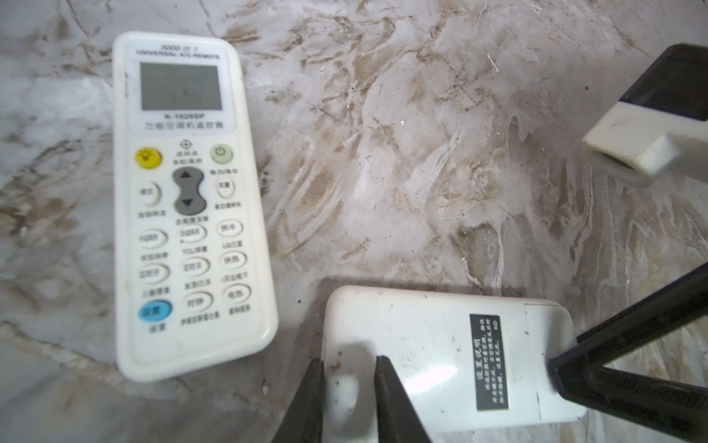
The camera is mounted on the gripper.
In real life, the face-up white plastic remote is about 12.9 centimeters long.
In this photo, of the black label at (488,345) and the face-up white plastic remote, the more distant one is the black label.
